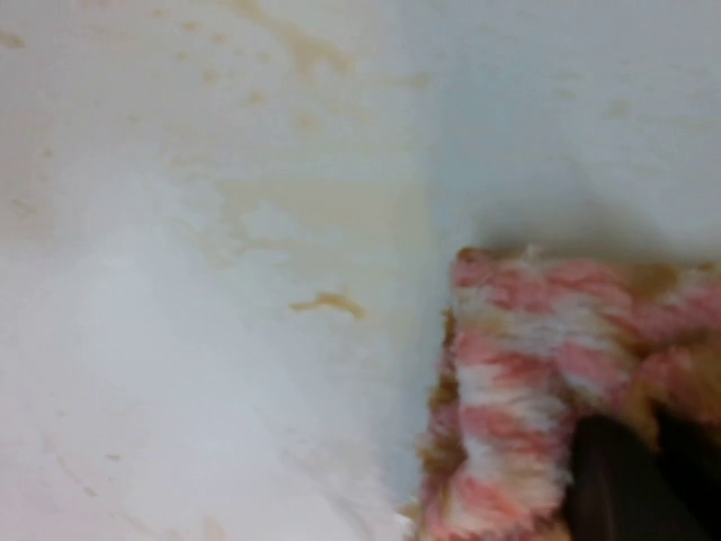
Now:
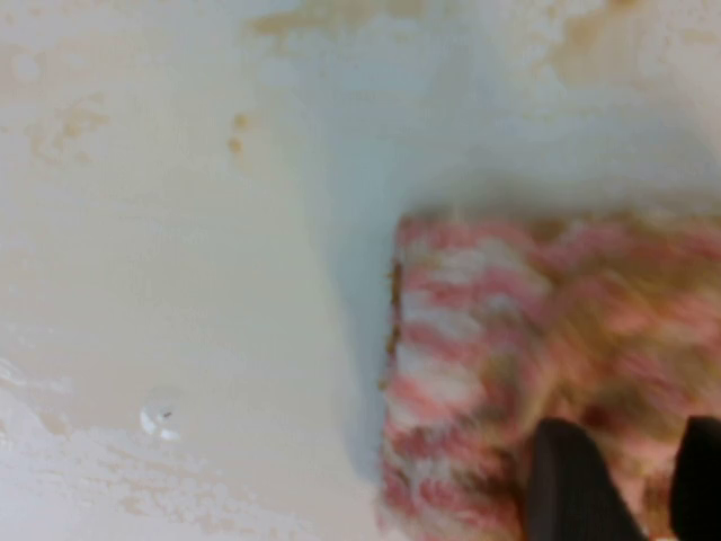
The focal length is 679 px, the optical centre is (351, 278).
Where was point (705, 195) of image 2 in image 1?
out of view
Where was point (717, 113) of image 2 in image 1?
out of view
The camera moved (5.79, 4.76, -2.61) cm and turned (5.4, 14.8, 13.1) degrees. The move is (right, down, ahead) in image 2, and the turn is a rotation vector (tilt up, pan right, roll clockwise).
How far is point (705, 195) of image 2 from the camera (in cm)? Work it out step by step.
In image 1: out of view, so can't triangulate
Depth by eye ≈ 16.4 cm
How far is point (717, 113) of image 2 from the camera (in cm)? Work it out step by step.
In image 1: out of view, so can't triangulate
Depth by eye ≈ 16.2 cm
